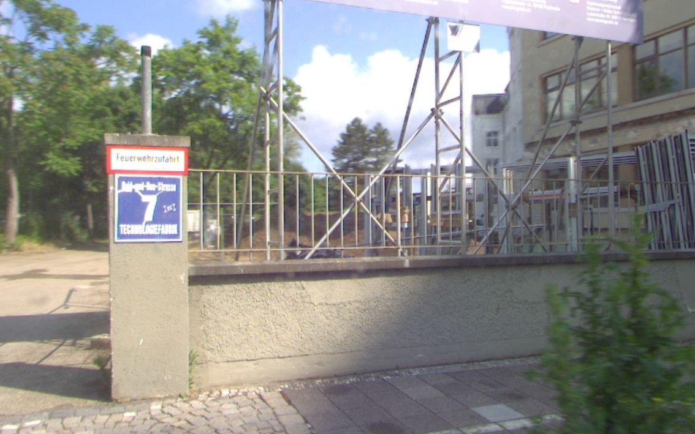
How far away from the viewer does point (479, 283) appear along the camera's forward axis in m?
5.94

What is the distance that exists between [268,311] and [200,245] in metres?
0.80

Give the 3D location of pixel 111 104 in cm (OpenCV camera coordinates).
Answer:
(-1640, -754, 4160)

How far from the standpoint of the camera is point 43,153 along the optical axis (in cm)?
3106

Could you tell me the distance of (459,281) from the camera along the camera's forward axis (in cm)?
586

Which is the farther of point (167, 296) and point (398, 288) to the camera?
point (398, 288)

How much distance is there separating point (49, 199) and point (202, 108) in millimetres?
14936

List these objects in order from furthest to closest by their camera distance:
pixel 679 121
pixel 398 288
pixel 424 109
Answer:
1. pixel 679 121
2. pixel 424 109
3. pixel 398 288

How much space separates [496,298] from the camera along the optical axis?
5983mm

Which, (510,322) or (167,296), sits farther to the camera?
(510,322)

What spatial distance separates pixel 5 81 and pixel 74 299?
17822 millimetres

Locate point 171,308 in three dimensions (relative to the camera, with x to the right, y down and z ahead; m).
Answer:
(-1.44, 0.72, 4.92)

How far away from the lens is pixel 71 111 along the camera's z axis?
31.6 metres

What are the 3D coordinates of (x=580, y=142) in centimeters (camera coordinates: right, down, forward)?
(1101, -342, 2866)

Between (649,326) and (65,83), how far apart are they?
2744 cm

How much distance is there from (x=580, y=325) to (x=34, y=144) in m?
32.4

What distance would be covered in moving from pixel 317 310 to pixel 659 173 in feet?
19.6

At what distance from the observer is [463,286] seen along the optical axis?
5887mm

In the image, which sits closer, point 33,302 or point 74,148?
point 33,302

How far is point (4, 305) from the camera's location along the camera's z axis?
11.0m

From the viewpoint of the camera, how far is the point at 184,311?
16.4 ft

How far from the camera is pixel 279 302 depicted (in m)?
5.25

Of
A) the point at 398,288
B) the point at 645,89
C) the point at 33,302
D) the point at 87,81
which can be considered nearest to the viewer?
the point at 398,288
